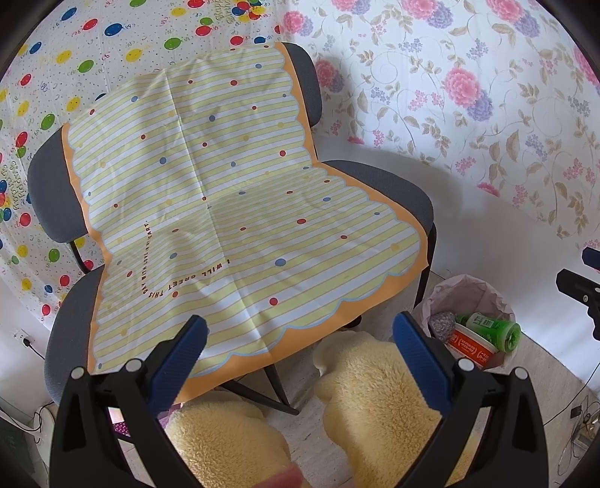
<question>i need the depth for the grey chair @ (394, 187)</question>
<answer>41.0 cm</answer>
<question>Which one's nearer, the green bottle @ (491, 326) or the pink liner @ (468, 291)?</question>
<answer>The green bottle</answer>
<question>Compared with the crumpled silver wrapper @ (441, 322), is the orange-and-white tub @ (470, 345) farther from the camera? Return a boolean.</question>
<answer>False</answer>
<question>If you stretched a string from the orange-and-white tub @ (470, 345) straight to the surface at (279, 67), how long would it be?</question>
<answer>76.9 cm</answer>
